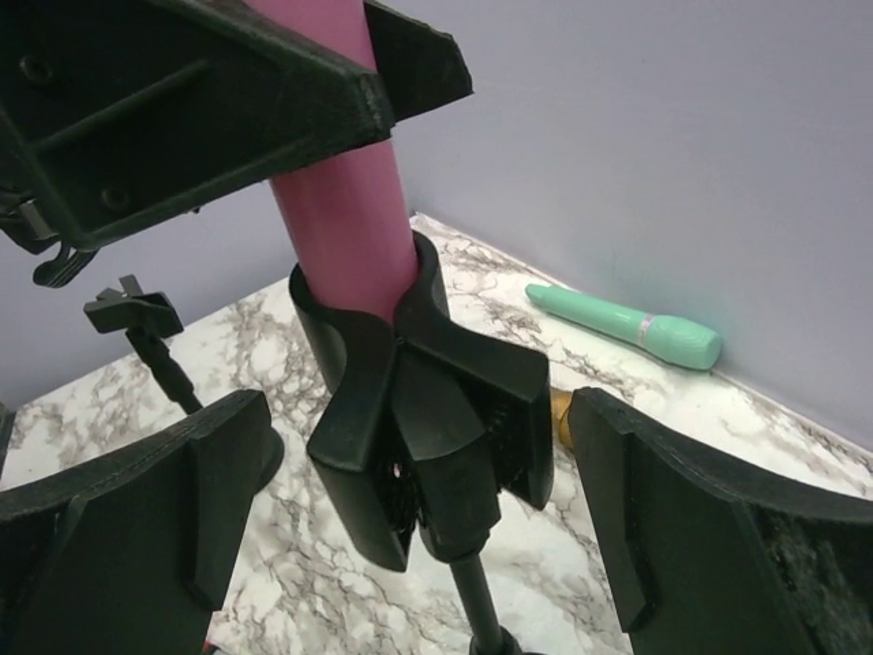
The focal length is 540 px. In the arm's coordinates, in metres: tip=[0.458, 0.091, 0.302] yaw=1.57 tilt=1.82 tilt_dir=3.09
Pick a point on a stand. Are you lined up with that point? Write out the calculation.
Stand: at (146, 317)
Spot straight below the gripper: (418, 401)
Gap right in the picture: about -0.252 m
Gap up in the picture: about 0.245 m
Picture right, in the arm's axes = (cos(yaw), sin(yaw)) = (cos(1.57), sin(1.57)) = (0.001, 1.000)
Picture up, in the arm's axes = (-sin(yaw), cos(yaw)) = (-1.000, 0.001)
Move = gap right * picture right + gap up * picture up = -0.252 * (0.001, 1.000) + 0.245 * (-1.000, 0.001) = (-0.245, -0.252) m
New position = tip + move = (0.458, 0.091) + (-0.245, -0.252) = (0.213, -0.161) m
Length of the move = sqrt((-0.245)^2 + (-0.252)^2) = 0.351 m
Lined up (within 0.02 m)? 0.351 >= 0.02, so no
